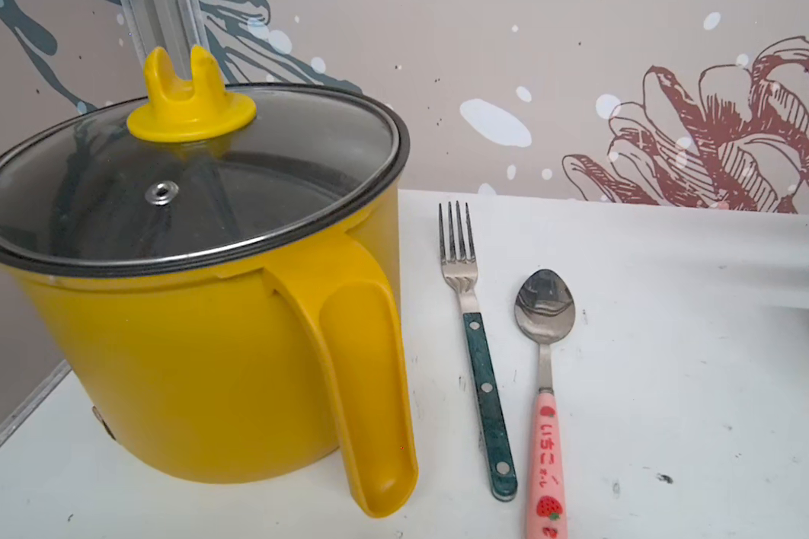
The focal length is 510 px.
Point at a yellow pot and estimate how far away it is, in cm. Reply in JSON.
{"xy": [235, 352], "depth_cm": 17.3}
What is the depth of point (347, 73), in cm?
43.9
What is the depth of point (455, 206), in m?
0.43
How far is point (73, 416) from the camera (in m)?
0.27
